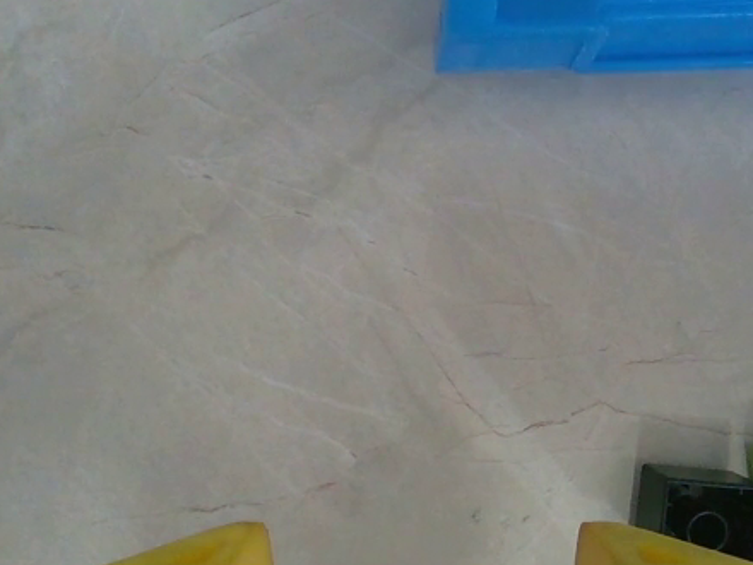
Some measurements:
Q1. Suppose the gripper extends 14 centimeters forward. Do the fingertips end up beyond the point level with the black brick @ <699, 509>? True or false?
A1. True.

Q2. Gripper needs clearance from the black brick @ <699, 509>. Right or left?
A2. left

